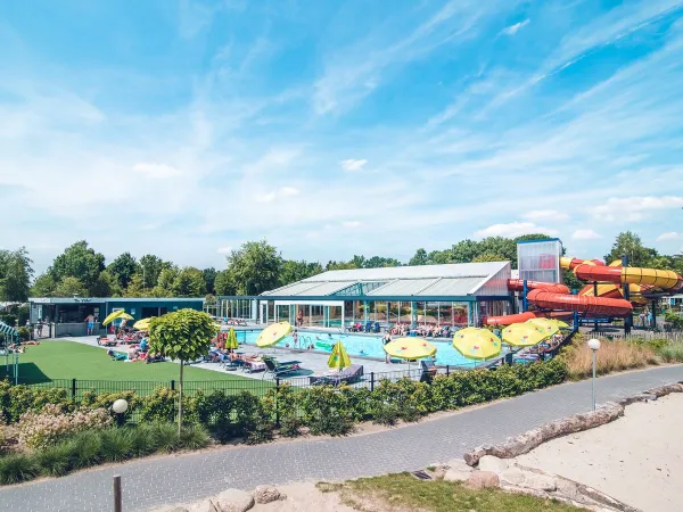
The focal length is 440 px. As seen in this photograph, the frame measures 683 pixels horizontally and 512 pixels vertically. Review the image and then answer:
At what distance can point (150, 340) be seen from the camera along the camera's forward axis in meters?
10.1

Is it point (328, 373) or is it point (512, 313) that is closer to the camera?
point (328, 373)

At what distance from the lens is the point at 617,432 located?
11.4 meters

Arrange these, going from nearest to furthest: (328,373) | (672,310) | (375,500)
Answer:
1. (375,500)
2. (328,373)
3. (672,310)

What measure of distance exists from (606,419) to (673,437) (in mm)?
1494

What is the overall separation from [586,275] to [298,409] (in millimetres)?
25418

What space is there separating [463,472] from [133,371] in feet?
49.6

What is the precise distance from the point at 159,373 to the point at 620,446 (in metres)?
16.1

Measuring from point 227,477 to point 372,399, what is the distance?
4.67 metres

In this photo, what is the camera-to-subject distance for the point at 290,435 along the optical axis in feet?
35.0

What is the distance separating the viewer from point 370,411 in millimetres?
11828

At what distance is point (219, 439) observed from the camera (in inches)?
402

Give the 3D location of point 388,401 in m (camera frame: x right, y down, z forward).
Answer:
(1.31, 4.02, 12.07)

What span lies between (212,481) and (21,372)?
47.2 feet

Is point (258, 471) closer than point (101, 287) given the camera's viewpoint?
Yes

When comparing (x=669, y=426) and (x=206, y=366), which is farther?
(x=206, y=366)

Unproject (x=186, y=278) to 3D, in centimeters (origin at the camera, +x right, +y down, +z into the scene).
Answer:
(-1927, 275, 5409)

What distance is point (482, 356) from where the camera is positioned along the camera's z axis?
14.5 metres

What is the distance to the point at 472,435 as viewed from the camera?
10781mm

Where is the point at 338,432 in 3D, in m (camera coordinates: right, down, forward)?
(-0.07, 4.42, 10.88)

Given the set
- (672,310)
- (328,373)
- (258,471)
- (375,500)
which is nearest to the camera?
(375,500)

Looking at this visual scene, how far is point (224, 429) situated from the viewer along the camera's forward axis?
1049cm

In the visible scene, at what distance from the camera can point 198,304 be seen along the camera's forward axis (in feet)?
120
